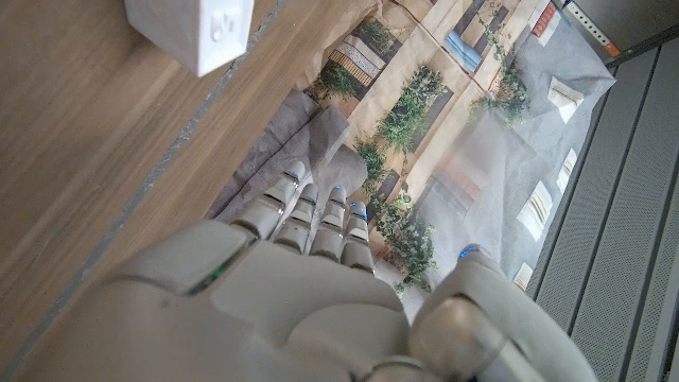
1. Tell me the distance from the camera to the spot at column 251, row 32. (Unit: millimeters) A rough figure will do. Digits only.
284
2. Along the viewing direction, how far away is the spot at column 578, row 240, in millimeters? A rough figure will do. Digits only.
1233
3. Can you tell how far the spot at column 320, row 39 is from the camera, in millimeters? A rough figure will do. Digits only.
552
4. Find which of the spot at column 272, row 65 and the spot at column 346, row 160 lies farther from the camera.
spot at column 346, row 160
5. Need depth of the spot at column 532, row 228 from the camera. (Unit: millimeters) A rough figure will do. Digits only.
665
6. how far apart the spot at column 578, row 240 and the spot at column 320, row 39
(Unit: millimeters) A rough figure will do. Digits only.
1542
